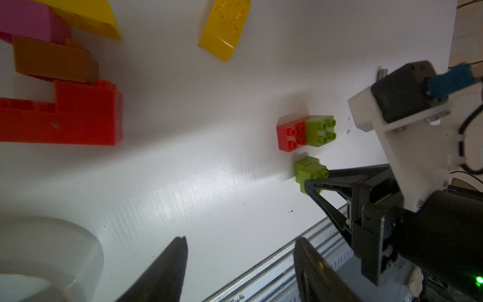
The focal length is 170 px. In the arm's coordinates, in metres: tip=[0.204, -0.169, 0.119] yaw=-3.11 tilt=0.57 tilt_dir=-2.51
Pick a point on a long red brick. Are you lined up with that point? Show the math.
Long red brick: pixel (78, 117)
Going straight down, the gripper lands at: (196, 185)
Error right in the picture ≈ -0.082 m
Error up in the picture ≈ 0.068 m
Picture right, in the arm's axes = (cos(yaw), sin(yaw)) = (cos(-3.11), sin(-3.11)) = (-1.000, -0.032)
Picture up, in the arm's axes = (-sin(yaw), cos(yaw)) = (0.032, -1.000)
Move = error right × picture right + error up × picture up = -0.082 × (-1.000, -0.032) + 0.068 × (0.032, -1.000) = (0.084, -0.065) m
Goal = tip + move = (0.204, -0.169) + (0.084, -0.065) = (0.288, -0.234) m
Distance to move = √(0.084² + (-0.065)²) = 0.106 m
Lined up (within 0.02 m)? 0.106 ≥ 0.02, so no
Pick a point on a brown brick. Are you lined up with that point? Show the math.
Brown brick: pixel (52, 59)
Going straight down, the gripper lands at: (196, 185)
Error right in the picture ≈ -0.090 m
Error up in the picture ≈ 0.101 m
Picture right, in the arm's axes = (cos(yaw), sin(yaw)) = (cos(-3.11), sin(-3.11)) = (-1.000, -0.032)
Picture up, in the arm's axes = (-sin(yaw), cos(yaw)) = (0.032, -1.000)
Move = error right × picture right + error up × picture up = -0.090 × (-1.000, -0.032) + 0.101 × (0.032, -1.000) = (0.093, -0.098) m
Goal = tip + move = (0.204, -0.169) + (0.093, -0.098) = (0.297, -0.267) m
Distance to move = √(0.093² + (-0.098)²) = 0.135 m
Lined up (within 0.02 m)? 0.135 ≥ 0.02, so no
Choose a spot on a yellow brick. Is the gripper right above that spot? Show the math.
Yellow brick: pixel (224, 28)
Going straight down, the gripper lands at: (196, 185)
Error right in the picture ≈ 0.027 m
Error up in the picture ≈ 0.144 m
Picture right, in the arm's axes = (cos(yaw), sin(yaw)) = (cos(-3.11), sin(-3.11)) = (-1.000, -0.032)
Picture up, in the arm's axes = (-sin(yaw), cos(yaw)) = (0.032, -1.000)
Move = error right × picture right + error up × picture up = 0.027 × (-1.000, -0.032) + 0.144 × (0.032, -1.000) = (-0.022, -0.145) m
Goal = tip + move = (0.204, -0.169) + (-0.022, -0.145) = (0.182, -0.314) m
Distance to move = √((-0.022)² + (-0.145)²) = 0.147 m
Lined up (within 0.02 m)? 0.147 ≥ 0.02, so no
